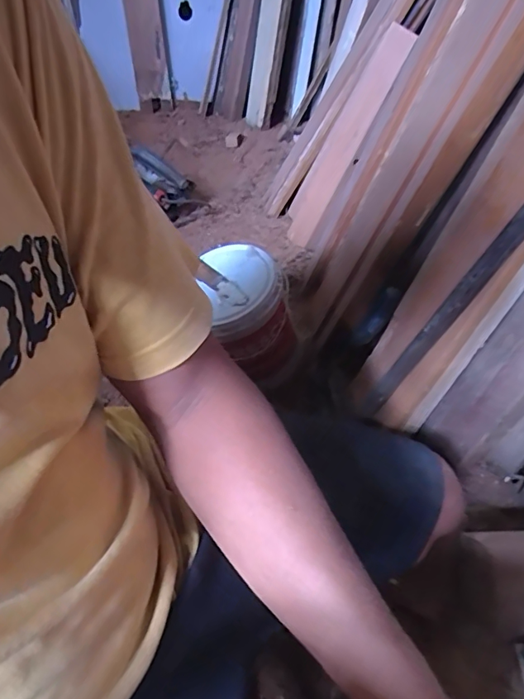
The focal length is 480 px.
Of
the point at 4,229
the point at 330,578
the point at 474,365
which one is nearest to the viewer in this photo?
the point at 4,229

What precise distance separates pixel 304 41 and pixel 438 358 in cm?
163.4

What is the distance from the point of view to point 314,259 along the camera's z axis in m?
1.144

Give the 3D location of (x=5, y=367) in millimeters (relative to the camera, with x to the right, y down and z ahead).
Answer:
(-110, 8, 205)

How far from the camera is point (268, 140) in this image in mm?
1873

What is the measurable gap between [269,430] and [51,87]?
22.9 cm

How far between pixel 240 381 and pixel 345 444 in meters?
0.205

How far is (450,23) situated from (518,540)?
75.6cm

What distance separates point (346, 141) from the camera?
1.093 metres

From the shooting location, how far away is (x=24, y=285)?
211mm

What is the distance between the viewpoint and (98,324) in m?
0.265

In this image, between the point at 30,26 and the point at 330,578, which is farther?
the point at 330,578

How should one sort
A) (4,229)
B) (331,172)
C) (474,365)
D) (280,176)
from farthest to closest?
(280,176), (331,172), (474,365), (4,229)

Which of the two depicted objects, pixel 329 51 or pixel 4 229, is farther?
pixel 329 51

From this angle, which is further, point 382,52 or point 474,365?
point 382,52

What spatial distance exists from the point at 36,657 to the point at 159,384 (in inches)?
6.08

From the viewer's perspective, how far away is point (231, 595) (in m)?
0.349

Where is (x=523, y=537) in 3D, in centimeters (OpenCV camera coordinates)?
(30.3, 21.7, 55.1)

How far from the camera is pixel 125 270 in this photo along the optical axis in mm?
262

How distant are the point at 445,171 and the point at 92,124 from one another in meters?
0.539

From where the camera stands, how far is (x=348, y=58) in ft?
3.974

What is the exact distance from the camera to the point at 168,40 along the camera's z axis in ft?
6.858

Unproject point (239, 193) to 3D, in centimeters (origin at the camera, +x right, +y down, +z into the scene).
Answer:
(-6.8, -46.6, 142.5)
